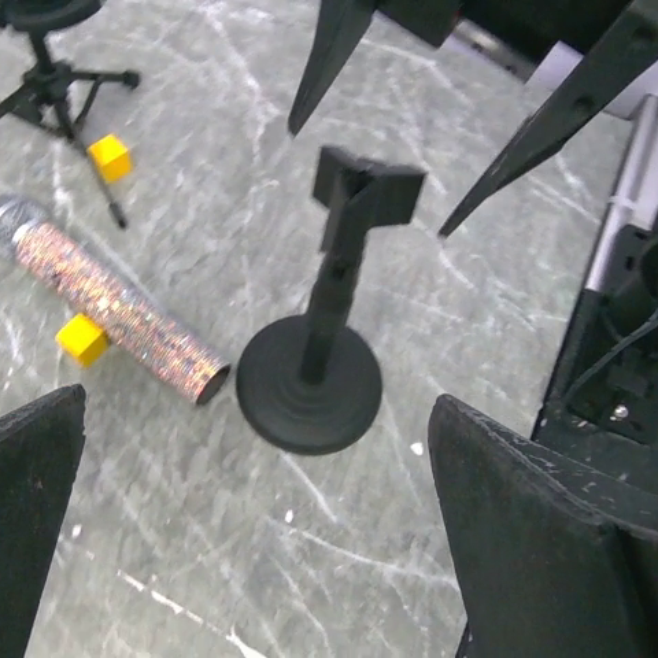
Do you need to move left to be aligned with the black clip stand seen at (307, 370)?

no

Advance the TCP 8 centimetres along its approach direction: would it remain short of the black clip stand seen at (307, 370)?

yes

